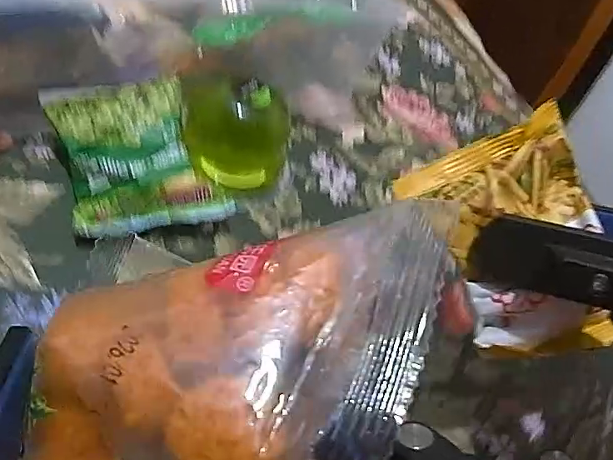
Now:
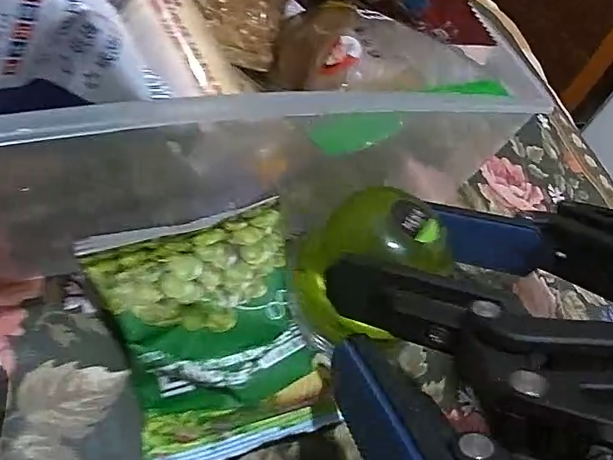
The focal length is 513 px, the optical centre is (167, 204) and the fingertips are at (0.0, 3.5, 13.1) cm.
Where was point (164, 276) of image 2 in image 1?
[95, 112]
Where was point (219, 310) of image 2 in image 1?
[130, 133]
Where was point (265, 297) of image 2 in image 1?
[161, 126]
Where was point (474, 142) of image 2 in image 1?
[343, 52]
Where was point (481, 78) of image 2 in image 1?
out of view
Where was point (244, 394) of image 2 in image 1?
[142, 185]
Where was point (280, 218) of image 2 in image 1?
[179, 88]
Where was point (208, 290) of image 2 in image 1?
[124, 121]
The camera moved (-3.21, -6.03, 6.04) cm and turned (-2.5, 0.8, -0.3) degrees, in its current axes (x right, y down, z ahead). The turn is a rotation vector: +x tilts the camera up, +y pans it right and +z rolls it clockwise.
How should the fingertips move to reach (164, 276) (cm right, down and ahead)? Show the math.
Match in image 1: (95, 112)
Lens distortion: small
Without the rotation = (95, 112) rotated by (2.5, -0.8, 0.3) degrees = (88, 88)
Shift in y = 88 - 276 = -188 px
Pixels from centre = 88 - 204 = -116 px
Depth = (focal length * move down - pixels from centre * move ahead) / shift = (513 * (-6.03) - (-116) * 6.04) / (-188) = (-3093.39 - (-700.64)) / (-188) = -2392.75 / (-188) = 12.7 cm
Right of the camera = (x - centre x) * depth / focal length = (164 - 167) * 12.7 / 513 = -0.1 cm
Down from the camera = (y - centre y) * depth / focal length = (276 - 204) * 12.7 / 513 = 1.8 cm
Offset = (right, down, depth) - fingertips = (-0.1, 1.8, 12.7) - (0.0, 3.5, 13.1) = (-0.1, -1.7, -0.4) cm
If I closed now, would that point be between the fingertips? maybe
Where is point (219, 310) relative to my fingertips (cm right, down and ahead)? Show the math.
Match in image 1: (130, 133)
Lens distortion: small
Without the rotation = (130, 133) rotated by (2.5, -0.8, 0.3) degrees = (123, 110)
Shift in y = 110 - 310 = -200 px
Pixels from centre = 110 - 204 = -94 px
Depth = (focal length * move down - pixels from centre * move ahead) / shift = (513 * (-6.03) - (-94) * 6.04) / (-200) = (-3093.39 - (-567.76)) / (-200) = -2525.63 / (-200) = 12.6 cm
Right of the camera = (x - centre x) * depth / focal length = (219 - 167) * 12.6 / 513 = 1.3 cm
Down from the camera = (y - centre y) * depth / focal length = (310 - 204) * 12.6 / 513 = 2.6 cm
Offset = (right, down, depth) - fingertips = (1.3, 2.6, 12.6) - (0.0, 3.5, 13.1) = (1.3, -0.9, -0.5) cm
If I closed now, would that point be between the fingertips? yes
